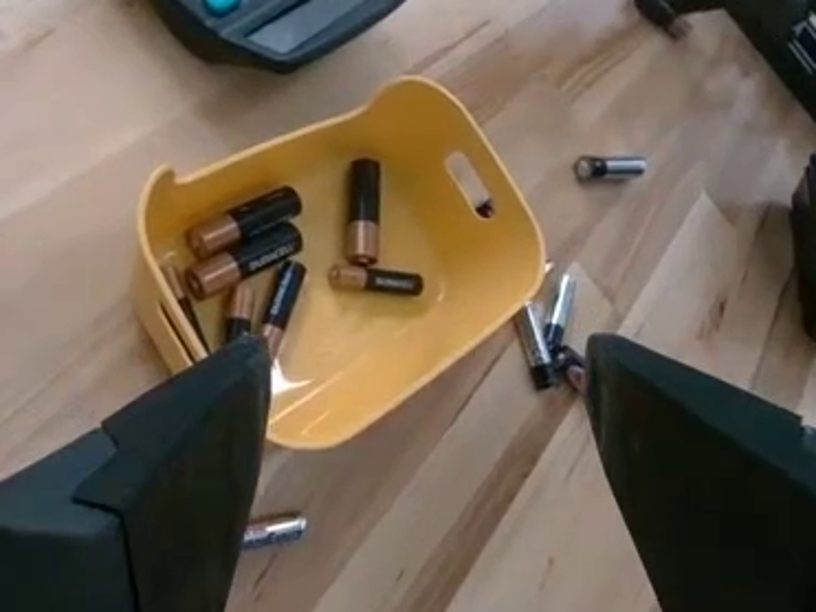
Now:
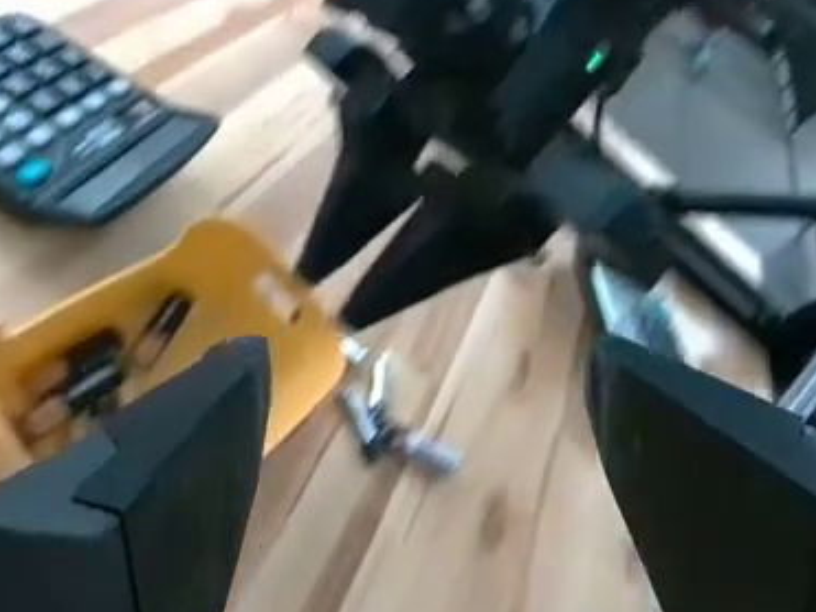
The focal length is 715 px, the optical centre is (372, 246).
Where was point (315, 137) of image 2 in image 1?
[522, 10]
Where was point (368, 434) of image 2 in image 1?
[542, 357]
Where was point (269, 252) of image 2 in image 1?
[468, 125]
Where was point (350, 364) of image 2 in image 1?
[532, 274]
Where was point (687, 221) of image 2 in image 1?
out of view
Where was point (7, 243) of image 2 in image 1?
[188, 76]
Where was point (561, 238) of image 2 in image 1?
[780, 171]
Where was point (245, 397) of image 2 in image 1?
on the gripper
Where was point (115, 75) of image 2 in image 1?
out of view
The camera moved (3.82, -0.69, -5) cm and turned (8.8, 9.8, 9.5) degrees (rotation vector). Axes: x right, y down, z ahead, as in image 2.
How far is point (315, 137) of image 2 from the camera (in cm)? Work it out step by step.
Same point in image 1: (522, 10)
Lens distortion: small
Corrected for the turn = (522, 10) rotated by (-8.8, -9.8, -9.5) degrees = (365, 119)
Disparity in x = 365 - 315 = 50 px
Pixels from centre = 365 - 372 = -7 px
Depth = (focal length * move right - pixels from centre * move ahead) / disparity = (715 * 3.82 - (-7) * (-5)) / 50 = (2731.3 - 35) / 50 = 2696.3 / 50 = 53.9 cm
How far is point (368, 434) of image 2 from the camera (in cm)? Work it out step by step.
Same point in image 1: (542, 357)
Lens distortion: small
Corrected for the turn = (542, 357) rotated by (-8.8, -9.8, -9.5) degrees = (446, 448)
Disparity in x = 446 - 368 = 78 px
Pixels from centre = 446 - 372 = 74 px
Depth = (focal length * move right - pixels from centre * move ahead) / disparity = (715 * 3.82 - 74 * (-5)) / 78 = (2731.3 - (-370)) / 78 = 3101.3 / 78 = 39.8 cm
